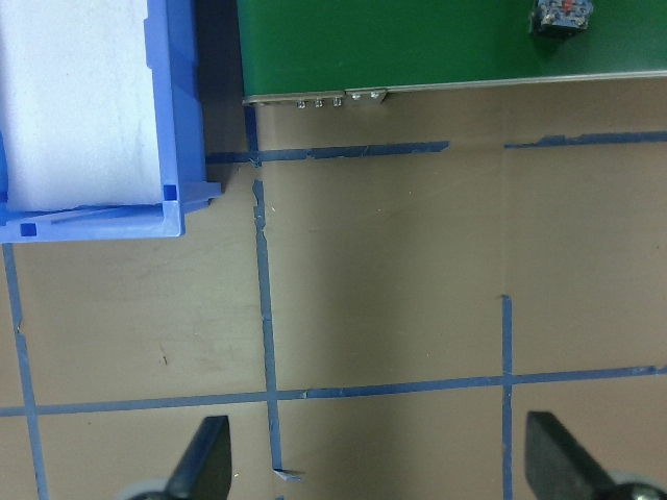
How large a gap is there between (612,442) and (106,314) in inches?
21.16

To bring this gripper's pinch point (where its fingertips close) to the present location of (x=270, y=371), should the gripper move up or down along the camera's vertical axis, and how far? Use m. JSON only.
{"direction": "down", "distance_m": 0.063}

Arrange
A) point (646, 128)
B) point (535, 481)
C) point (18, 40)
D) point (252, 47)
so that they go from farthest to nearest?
point (646, 128) > point (18, 40) > point (252, 47) > point (535, 481)

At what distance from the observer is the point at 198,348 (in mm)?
481

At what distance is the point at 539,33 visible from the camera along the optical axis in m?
0.379

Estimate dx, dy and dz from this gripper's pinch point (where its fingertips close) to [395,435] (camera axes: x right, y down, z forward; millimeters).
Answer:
(49, 133, 341)

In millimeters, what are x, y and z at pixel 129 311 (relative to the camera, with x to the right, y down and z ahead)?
(-202, 59, 473)

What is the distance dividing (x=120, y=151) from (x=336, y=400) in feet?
1.031

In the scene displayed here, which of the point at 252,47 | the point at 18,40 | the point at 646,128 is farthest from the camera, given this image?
the point at 646,128

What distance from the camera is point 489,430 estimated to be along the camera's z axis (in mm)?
504

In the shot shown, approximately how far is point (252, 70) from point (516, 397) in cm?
40.4

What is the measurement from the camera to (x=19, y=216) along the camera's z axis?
16.86 inches

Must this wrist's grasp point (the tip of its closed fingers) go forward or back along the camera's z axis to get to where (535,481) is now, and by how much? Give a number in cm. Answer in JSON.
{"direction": "back", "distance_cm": 2.2}

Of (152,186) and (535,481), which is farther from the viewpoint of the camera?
(152,186)

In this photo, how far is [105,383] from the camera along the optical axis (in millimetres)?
483

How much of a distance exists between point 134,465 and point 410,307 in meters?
0.325

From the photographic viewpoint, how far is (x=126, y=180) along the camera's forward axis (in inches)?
16.98

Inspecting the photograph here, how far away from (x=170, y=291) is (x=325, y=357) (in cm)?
16.7

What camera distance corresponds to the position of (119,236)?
1.063 feet

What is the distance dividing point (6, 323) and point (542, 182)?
0.540m

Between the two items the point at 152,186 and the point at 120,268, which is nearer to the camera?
the point at 152,186

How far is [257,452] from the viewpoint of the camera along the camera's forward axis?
1.634 feet

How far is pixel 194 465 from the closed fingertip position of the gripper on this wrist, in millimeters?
64

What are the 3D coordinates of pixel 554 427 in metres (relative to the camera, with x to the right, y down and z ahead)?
(0.060, 0.048, 0.131)

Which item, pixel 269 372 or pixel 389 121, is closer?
pixel 389 121

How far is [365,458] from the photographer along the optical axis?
50.3cm

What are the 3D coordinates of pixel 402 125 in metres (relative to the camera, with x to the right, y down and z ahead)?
(0.063, -0.120, 0.457)
